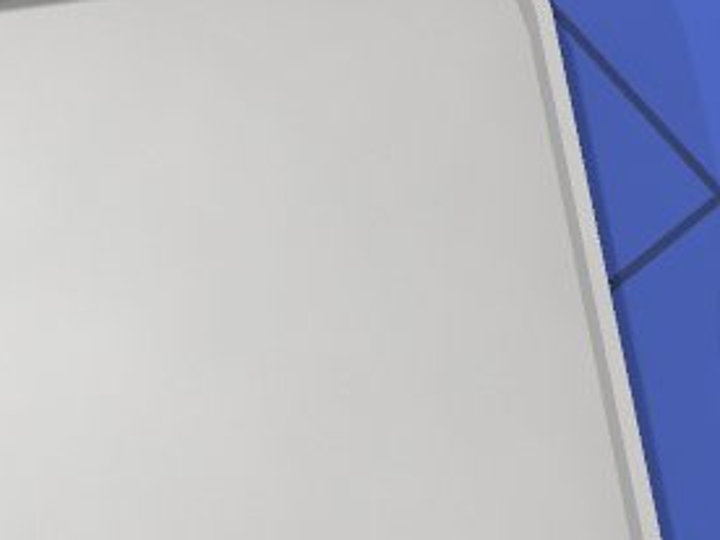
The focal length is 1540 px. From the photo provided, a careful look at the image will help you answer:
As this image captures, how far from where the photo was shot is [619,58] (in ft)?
0.845

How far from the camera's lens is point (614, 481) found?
238mm

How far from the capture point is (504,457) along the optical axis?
0.238m

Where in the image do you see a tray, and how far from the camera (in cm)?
[139, 374], 24.0 cm

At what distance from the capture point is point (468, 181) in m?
0.249

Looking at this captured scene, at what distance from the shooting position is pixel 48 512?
0.235m

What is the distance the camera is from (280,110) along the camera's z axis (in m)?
0.251
